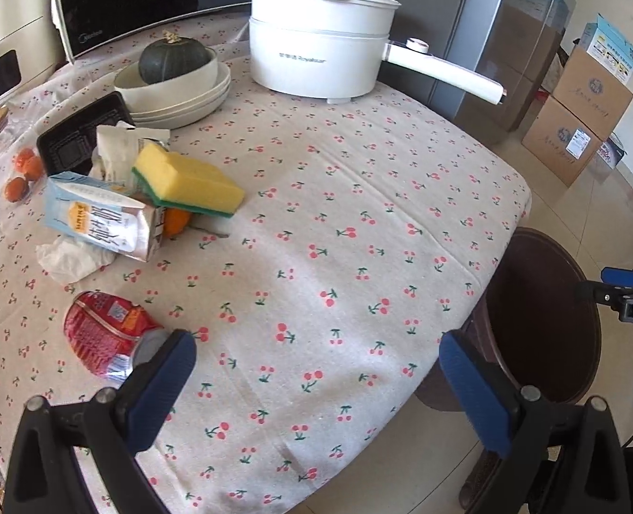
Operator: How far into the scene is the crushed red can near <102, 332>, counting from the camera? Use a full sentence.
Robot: The depth of the crushed red can near <102, 332> is 16.3 cm.
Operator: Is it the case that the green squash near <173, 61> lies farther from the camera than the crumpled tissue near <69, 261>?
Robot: yes
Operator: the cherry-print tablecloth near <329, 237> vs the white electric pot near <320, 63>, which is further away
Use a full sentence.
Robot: In this photo, of the cherry-print tablecloth near <329, 237> and the white electric pot near <320, 63>, the more distant one is the white electric pot.
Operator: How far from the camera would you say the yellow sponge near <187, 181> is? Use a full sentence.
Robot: In camera coordinates, the yellow sponge near <187, 181> has a depth of 19.2 cm.
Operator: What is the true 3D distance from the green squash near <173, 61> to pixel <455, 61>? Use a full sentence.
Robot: The straight-line distance between the green squash near <173, 61> and pixel <455, 61> is 49.5 cm.
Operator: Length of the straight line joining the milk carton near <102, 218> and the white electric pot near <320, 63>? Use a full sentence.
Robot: As the crow flies, the milk carton near <102, 218> to the white electric pot near <320, 63> is 32.6 cm.
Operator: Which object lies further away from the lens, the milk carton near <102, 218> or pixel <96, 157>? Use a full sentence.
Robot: Out of the milk carton near <102, 218> and pixel <96, 157>, the one further from the camera is pixel <96, 157>.
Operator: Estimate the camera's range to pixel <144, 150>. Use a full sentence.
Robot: By my estimate, pixel <144, 150> is 19.4 cm from the camera.
